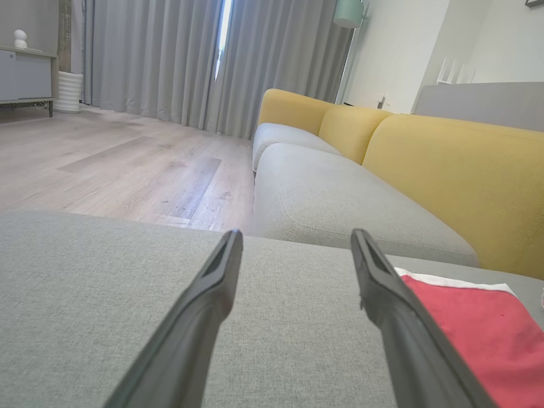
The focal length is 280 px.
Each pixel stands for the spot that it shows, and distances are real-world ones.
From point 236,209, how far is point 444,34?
1639 mm

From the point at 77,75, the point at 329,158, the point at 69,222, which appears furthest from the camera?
the point at 77,75

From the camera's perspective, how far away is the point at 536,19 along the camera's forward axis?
125.6cm

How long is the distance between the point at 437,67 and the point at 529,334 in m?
1.939

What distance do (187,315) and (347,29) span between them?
12.892 feet

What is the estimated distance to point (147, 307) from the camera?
0.243 meters

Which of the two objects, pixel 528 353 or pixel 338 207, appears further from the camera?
pixel 338 207

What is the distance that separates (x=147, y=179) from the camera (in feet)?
5.181

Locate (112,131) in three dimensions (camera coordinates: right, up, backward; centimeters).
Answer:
(-133.7, 61.1, -244.4)

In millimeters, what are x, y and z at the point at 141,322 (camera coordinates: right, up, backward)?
(-106, -96, -228)

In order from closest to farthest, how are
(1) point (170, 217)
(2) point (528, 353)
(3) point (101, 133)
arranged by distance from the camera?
(2) point (528, 353)
(1) point (170, 217)
(3) point (101, 133)

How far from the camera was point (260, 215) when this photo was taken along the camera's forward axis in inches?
33.11

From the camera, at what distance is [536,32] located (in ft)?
4.075

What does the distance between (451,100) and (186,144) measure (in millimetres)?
2090

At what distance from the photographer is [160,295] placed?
260 millimetres

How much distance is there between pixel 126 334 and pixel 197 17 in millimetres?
3715

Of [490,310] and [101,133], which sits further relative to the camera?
[101,133]

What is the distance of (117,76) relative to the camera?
330.3 centimetres

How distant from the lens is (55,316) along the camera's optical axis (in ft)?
0.723

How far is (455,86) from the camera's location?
1419mm

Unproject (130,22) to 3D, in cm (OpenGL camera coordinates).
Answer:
(-153.3, 197.0, -313.7)

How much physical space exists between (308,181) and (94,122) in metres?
2.516

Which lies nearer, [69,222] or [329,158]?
[69,222]
